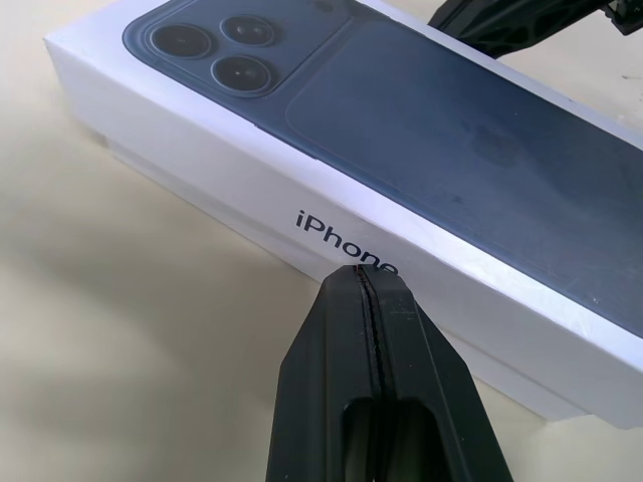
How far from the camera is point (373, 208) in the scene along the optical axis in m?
0.09

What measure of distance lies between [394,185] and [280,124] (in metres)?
0.03

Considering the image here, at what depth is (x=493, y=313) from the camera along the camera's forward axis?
0.09m

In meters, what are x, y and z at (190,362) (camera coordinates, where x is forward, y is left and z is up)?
(0.104, 0.035, -0.031)

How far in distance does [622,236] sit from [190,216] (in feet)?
0.39

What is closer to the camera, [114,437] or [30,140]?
[114,437]

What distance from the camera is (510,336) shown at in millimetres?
93

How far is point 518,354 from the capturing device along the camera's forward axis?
0.10 meters

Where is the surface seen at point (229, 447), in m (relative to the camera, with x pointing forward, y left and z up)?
(0.097, 0.023, -0.050)

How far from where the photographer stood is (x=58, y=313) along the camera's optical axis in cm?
10.2

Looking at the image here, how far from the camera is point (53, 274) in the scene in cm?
10.6

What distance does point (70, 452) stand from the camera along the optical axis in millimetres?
89

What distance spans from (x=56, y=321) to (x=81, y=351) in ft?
0.04

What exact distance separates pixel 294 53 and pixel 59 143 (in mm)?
80

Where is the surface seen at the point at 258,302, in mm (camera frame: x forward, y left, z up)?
(115, 18, -17)

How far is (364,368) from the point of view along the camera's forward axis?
6.1 cm

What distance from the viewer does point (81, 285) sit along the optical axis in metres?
0.11

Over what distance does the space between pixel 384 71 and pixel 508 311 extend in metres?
0.07

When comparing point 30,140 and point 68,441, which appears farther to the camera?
point 30,140
